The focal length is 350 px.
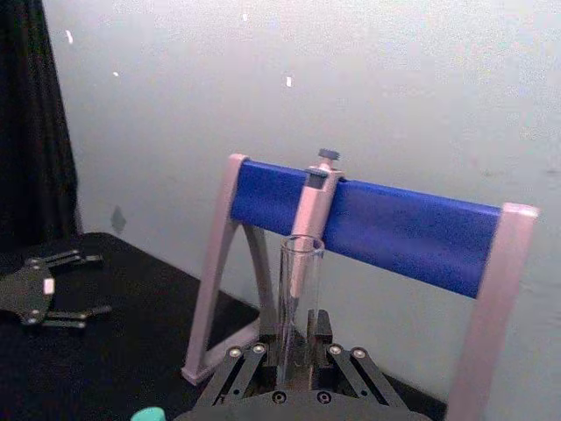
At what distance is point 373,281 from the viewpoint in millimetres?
443

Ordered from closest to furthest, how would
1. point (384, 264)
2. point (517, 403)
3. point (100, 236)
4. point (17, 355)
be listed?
1. point (384, 264)
2. point (517, 403)
3. point (17, 355)
4. point (100, 236)

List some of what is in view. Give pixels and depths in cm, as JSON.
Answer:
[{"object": "test tube", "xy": [300, 290], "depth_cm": 13.5}]

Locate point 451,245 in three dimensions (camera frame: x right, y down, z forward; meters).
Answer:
(0.131, 0.026, 0.259)

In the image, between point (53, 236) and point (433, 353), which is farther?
point (53, 236)

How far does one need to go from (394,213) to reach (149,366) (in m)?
0.365

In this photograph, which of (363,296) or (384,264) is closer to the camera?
(384,264)

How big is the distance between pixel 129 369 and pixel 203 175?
1.049ft

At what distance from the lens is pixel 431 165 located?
14.58 inches

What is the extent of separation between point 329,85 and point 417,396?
39.7cm

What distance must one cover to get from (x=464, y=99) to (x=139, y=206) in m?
0.652

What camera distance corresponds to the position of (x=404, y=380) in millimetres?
444

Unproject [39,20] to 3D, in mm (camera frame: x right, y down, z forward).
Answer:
(-567, -452, 814)

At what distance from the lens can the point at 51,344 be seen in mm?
470

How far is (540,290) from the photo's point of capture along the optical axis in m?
0.332

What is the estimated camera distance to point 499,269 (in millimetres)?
236

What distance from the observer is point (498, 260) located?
0.237m

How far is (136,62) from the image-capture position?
2.131 ft
